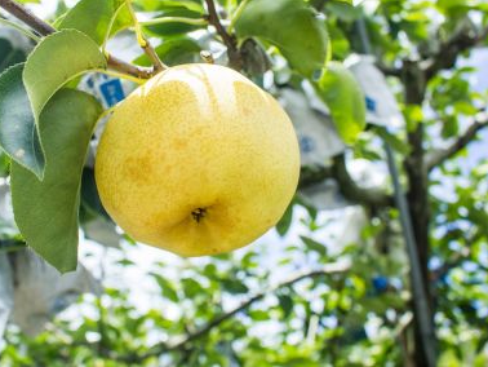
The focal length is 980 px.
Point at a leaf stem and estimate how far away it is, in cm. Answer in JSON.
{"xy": [141, 36], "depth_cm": 49.3}
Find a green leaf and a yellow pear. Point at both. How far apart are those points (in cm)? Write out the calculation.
Green leaf: at (58, 181), depth ≈ 47.8 cm
Yellow pear: at (198, 162), depth ≈ 43.2 cm
Gap in the image plane ≈ 6.9 cm
Depth gap = 47.8 - 43.2 = 4.6 cm
Total distance = sqrt(gap in the image plane^2 + depth gap^2) = sqrt(6.9^2 + 4.6^2) = 8.3 cm
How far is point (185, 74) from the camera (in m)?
0.461
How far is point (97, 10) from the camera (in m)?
0.506
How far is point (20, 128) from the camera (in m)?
0.438
